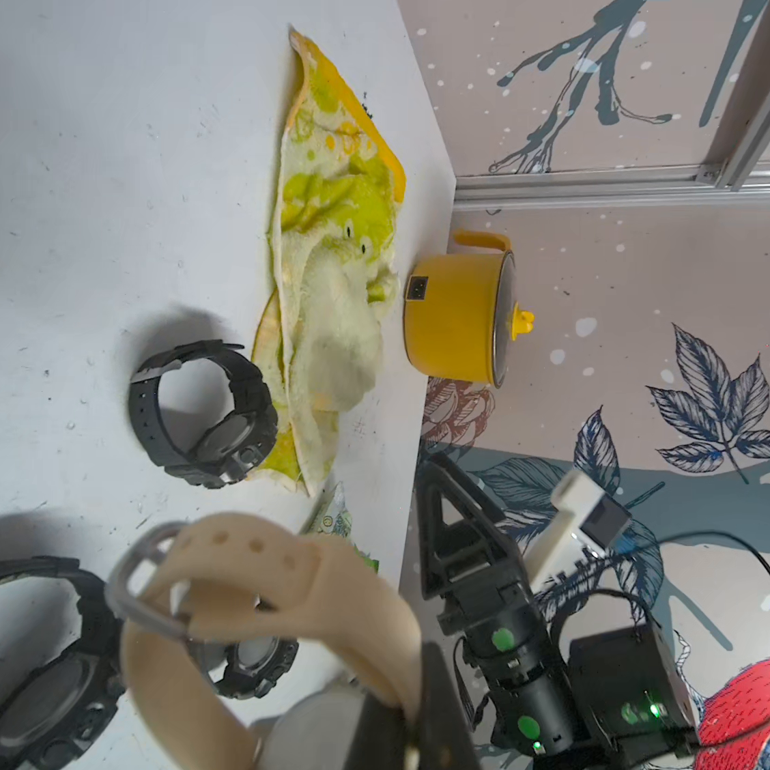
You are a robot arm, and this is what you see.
- How wide do my fingers need to spread to hold the watch at (233,448) in inches? Round it. Just the number.
= 3
- How far off is the watch at (233,448) from whoever took this picture in inches? Round it. Just the number.
= 10
